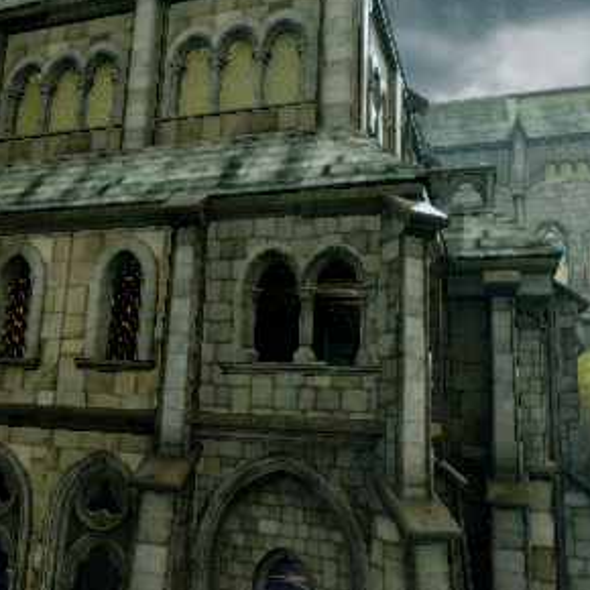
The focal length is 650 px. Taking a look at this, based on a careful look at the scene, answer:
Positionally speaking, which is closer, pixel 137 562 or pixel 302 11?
pixel 137 562

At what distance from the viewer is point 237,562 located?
9.94m

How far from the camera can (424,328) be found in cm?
948

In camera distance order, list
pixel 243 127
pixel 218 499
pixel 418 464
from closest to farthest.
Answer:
pixel 418 464 < pixel 218 499 < pixel 243 127

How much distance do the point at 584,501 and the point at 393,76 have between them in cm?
1083

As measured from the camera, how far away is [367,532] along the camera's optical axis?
9.20m

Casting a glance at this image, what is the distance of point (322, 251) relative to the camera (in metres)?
10.2

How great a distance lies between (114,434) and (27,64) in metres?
9.24

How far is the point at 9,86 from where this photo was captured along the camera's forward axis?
1463 cm

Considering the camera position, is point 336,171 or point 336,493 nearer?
point 336,493

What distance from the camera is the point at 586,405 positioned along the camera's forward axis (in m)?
18.3

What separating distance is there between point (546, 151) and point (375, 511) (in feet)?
133

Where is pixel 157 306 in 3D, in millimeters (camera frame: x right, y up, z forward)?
(-2336, -179, 10844)

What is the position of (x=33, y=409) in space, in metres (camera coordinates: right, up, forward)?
(-4.47, -1.95, 10.85)

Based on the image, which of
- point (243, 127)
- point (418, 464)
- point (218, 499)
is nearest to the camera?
point (418, 464)

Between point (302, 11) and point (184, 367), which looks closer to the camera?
point (184, 367)

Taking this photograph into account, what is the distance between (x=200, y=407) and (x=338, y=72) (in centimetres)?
654

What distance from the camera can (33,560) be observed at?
10.6 m

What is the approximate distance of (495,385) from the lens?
13535mm

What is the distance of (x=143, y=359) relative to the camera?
10673 mm

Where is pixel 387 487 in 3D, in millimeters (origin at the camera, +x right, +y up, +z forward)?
(1222, -2582, 8955)

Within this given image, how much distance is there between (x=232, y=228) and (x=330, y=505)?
4.56m

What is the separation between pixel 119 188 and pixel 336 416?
574cm
